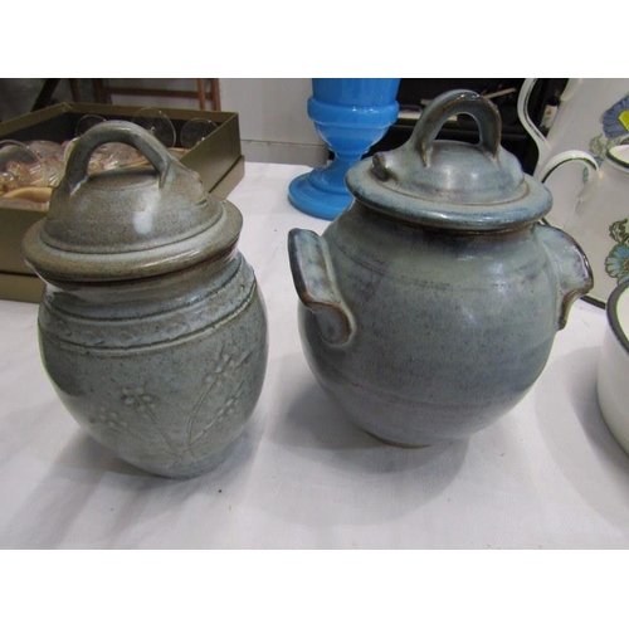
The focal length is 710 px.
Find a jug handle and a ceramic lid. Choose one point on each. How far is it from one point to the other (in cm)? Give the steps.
Jug handle: pixel (318, 286), depth ≈ 43.7 cm
Ceramic lid: pixel (127, 217), depth ≈ 39.5 cm
Offset across the image ≈ 11.2 cm
Depth offset = 43.7 - 39.5 = 4.2 cm
Distance = sqrt(offset across the image^2 + depth offset^2) = sqrt(11.2^2 + 4.2^2) = 12.0 cm
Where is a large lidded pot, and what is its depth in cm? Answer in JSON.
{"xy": [437, 284], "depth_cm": 41.9}
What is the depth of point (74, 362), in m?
0.411
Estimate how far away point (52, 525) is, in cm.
45.6
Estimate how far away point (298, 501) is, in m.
0.474
